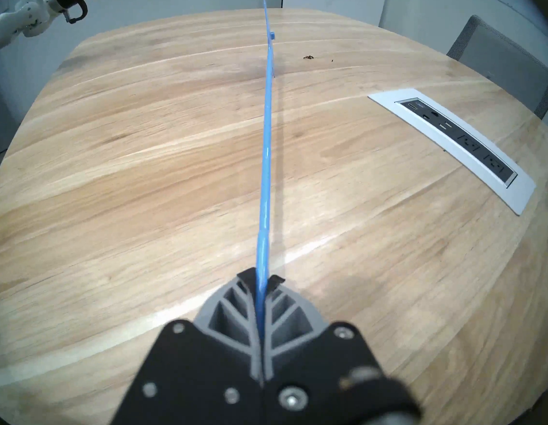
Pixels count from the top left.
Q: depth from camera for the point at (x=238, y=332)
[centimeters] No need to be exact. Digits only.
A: 8
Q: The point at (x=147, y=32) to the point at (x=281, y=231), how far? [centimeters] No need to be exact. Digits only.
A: 71
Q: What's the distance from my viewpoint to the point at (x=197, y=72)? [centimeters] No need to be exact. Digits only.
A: 35
